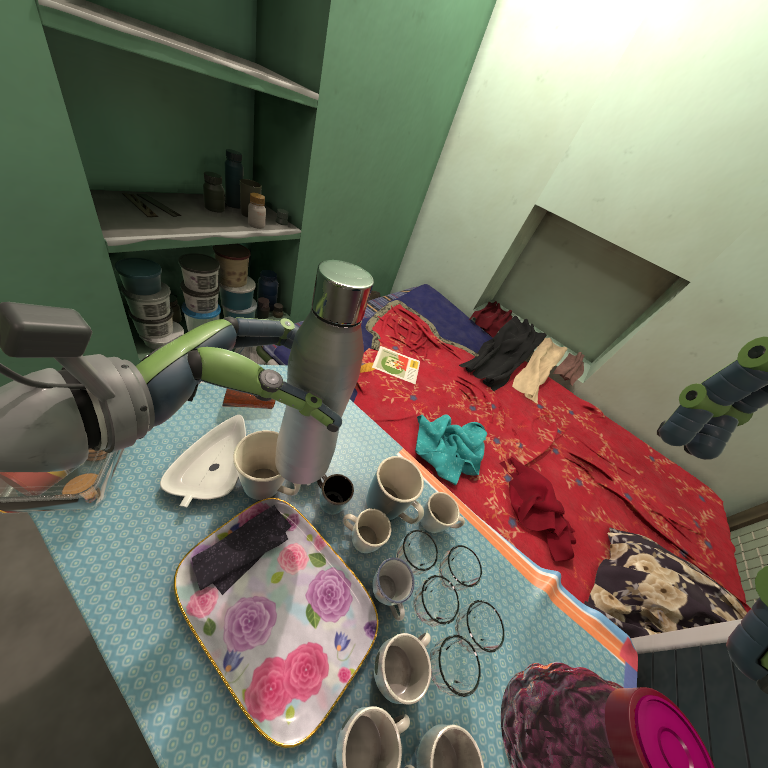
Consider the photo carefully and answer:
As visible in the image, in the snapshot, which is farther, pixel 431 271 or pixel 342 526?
pixel 431 271

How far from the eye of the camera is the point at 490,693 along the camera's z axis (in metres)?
0.416

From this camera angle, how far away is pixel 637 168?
3.524 ft

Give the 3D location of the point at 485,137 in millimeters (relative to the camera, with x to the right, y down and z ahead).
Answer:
(431, -1048, 1310)

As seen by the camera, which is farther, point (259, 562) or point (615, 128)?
point (615, 128)

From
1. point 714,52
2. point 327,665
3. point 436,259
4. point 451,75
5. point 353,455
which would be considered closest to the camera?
point 327,665

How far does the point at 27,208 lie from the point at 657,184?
173.7 centimetres

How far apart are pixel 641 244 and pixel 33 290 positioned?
182.1 centimetres

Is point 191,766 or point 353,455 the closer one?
point 191,766

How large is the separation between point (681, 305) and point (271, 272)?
1580mm

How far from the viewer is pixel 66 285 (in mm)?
725

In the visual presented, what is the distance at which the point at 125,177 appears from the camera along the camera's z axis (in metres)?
0.909

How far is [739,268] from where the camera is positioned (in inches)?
40.15

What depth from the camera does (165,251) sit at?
1.113 meters

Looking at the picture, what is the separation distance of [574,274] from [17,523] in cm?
227.7

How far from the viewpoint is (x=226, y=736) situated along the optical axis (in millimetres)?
323

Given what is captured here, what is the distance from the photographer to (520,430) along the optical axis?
1159 mm

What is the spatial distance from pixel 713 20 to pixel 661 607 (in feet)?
5.258

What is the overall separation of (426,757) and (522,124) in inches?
69.00

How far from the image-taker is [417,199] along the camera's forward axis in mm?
1529

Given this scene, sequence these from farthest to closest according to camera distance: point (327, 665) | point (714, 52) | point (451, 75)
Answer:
point (451, 75)
point (714, 52)
point (327, 665)

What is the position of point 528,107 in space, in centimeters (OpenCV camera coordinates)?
(55.7, -106.6, 118.8)

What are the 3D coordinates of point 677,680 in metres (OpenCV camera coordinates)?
(0.435, 0.440, 0.457)
